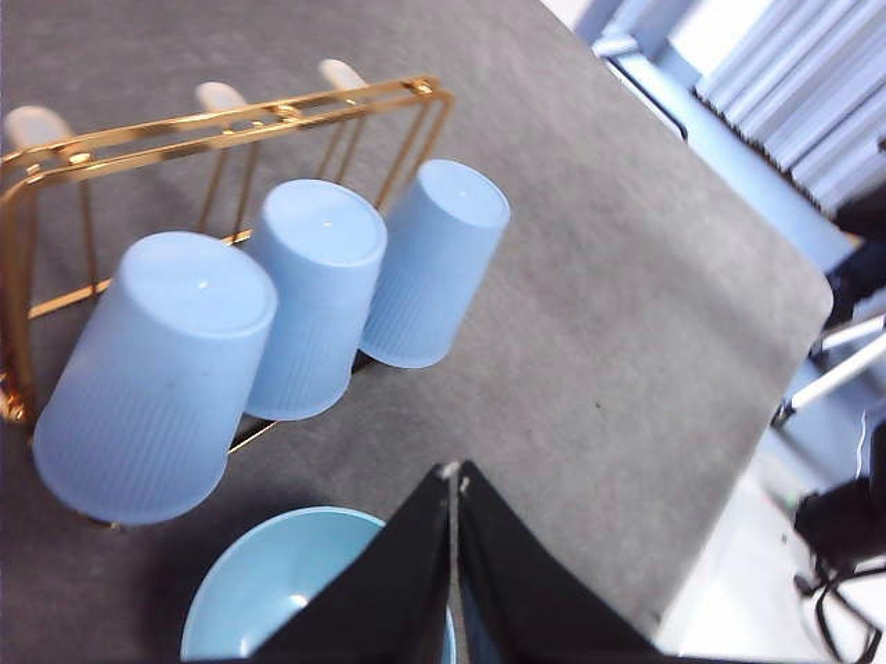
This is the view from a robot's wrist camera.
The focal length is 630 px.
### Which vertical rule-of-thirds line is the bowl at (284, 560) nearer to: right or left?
left

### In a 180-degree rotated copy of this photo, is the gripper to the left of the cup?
yes

